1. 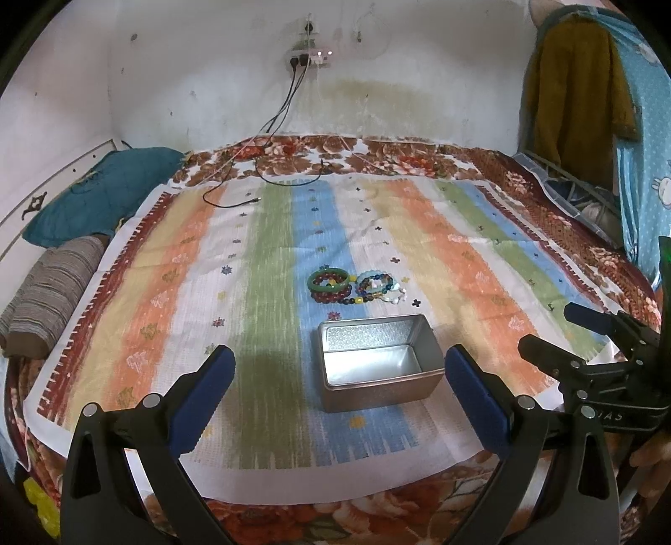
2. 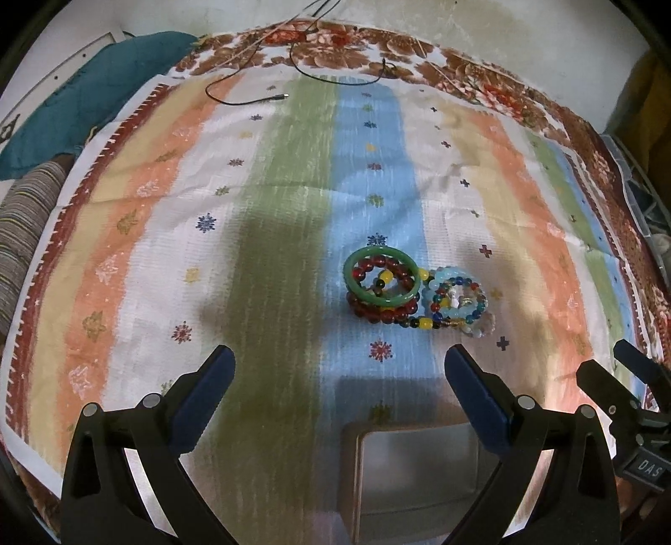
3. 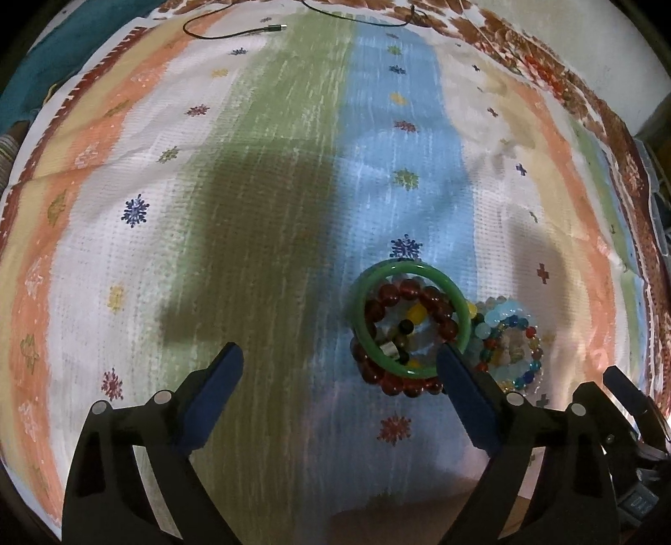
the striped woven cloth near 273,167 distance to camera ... 16.2 cm.
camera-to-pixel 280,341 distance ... 13.8 cm.
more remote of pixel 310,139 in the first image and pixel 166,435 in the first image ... Pixel 310,139 in the first image.
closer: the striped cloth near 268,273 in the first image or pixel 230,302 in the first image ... Pixel 230,302 in the first image.
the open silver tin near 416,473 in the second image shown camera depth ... 13.1 cm.
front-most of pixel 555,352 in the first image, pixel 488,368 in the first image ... Pixel 555,352 in the first image.
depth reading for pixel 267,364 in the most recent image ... 13.3 cm.
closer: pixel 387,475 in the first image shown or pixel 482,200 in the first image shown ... Pixel 387,475 in the first image shown.
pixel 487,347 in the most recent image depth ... 14.9 cm.
